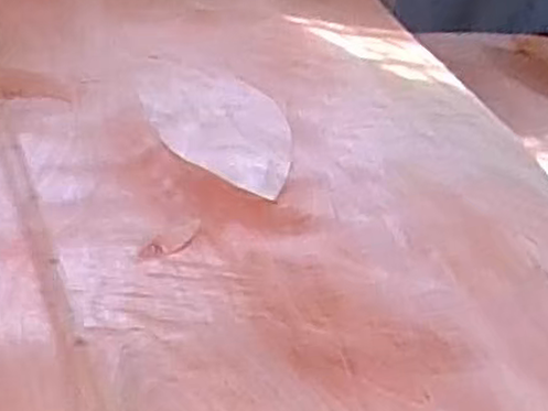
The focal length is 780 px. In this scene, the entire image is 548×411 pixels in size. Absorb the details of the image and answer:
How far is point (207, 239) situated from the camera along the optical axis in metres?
1.16

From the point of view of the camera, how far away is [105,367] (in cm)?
91.0

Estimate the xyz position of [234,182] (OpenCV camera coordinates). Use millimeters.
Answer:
(-67, -39, 1301)

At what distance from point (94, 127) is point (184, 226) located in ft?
1.16

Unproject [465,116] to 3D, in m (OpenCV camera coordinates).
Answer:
(0.406, -0.191, 1.708)

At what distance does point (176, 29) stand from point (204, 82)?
0.24 meters

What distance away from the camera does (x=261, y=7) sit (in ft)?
6.87

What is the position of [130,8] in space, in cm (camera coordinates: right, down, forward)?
(-35.8, -49.3, 191.6)

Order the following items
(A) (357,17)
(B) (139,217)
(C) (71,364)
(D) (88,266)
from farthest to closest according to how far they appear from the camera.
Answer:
(A) (357,17)
(B) (139,217)
(D) (88,266)
(C) (71,364)

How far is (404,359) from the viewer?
1.04 m

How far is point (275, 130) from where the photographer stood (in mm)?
1504

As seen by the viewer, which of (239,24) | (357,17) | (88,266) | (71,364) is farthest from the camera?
(357,17)

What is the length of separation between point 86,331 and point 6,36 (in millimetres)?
996

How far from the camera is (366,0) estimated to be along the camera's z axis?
243.5cm

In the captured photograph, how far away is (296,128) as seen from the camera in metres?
1.53

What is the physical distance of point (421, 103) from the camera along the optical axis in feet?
5.66

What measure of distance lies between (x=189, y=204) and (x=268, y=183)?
0.517ft

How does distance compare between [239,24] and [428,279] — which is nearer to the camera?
[428,279]

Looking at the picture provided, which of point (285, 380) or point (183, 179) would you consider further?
point (183, 179)

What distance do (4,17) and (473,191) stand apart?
1.16 metres

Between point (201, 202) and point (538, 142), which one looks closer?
point (201, 202)

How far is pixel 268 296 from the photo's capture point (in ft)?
3.54

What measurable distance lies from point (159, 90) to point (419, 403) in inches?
35.07
